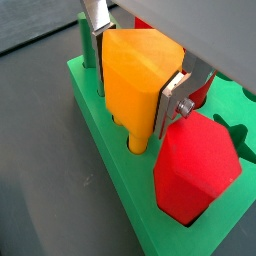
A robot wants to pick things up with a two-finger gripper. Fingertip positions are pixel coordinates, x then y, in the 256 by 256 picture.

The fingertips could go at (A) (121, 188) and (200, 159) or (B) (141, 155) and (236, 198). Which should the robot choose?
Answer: B

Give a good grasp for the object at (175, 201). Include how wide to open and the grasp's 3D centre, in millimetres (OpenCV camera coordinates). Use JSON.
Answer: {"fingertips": [[153, 138], [228, 217]], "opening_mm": 70, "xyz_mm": [50, 28, 126]}

